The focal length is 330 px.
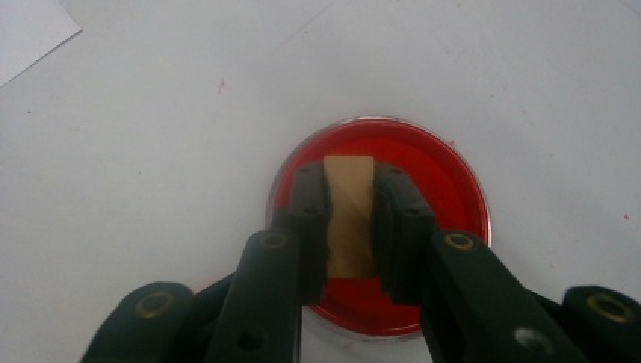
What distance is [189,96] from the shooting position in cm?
14.3

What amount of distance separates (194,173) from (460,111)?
0.115 metres

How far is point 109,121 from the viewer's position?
5.50 inches

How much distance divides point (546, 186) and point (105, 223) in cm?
17.8

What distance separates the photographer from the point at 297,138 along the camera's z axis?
0.453 feet

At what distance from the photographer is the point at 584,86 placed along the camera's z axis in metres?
0.144

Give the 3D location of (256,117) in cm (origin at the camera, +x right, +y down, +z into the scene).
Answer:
(-2.7, -2.7, 14.0)

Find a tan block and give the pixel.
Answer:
[348, 217]

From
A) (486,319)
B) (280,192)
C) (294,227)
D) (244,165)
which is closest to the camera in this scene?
(486,319)

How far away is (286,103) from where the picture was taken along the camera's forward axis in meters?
0.142

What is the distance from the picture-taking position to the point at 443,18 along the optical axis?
15.2 centimetres

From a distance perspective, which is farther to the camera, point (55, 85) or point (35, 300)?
point (55, 85)

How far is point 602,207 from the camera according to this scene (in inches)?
5.18

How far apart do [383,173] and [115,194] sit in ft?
0.353

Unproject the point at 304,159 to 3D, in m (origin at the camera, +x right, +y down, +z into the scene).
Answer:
(-0.005, -0.007, 0.112)

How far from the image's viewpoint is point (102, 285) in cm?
12.4

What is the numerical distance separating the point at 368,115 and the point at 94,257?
0.123 metres
